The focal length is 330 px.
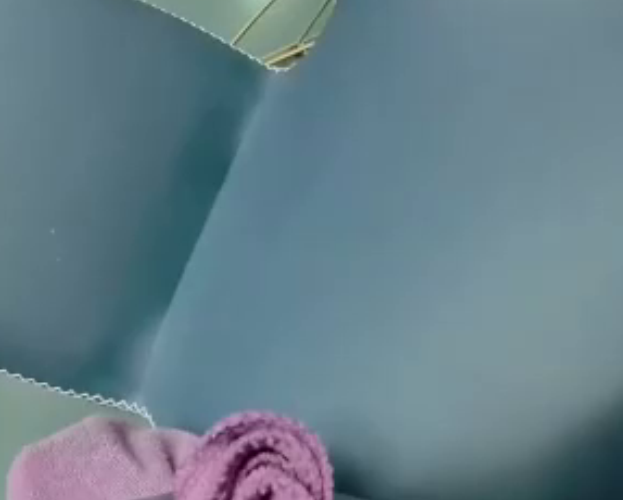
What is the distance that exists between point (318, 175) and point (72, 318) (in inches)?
8.27

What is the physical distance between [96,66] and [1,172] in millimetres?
125

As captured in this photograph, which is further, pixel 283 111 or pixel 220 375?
pixel 283 111

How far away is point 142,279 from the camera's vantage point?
24.0 centimetres

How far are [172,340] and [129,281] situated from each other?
0.197 feet

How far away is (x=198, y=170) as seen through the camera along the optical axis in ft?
0.921

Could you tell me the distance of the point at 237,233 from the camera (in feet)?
0.808

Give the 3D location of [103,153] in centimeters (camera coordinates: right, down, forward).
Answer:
(-16.4, -8.7, 23.7)

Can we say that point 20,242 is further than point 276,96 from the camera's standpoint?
No

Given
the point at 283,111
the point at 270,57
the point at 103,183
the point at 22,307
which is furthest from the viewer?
the point at 270,57

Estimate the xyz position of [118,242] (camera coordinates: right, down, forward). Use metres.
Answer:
(-0.151, -0.011, 0.234)

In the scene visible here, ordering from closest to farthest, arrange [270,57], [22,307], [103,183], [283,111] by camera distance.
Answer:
[22,307], [103,183], [283,111], [270,57]

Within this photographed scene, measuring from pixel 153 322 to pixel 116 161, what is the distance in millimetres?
138

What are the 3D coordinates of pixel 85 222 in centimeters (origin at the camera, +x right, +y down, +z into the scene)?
(-17.3, -2.9, 22.1)

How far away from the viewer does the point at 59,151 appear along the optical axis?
21.6cm

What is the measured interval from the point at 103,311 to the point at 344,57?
0.926ft

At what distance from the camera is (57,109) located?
0.718ft

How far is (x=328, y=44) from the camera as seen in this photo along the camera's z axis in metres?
0.293

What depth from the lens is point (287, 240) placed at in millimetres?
211

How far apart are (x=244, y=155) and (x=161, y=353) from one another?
0.188 metres

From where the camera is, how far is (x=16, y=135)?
19.7cm

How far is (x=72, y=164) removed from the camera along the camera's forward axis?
221 millimetres

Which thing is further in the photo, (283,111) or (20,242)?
(283,111)
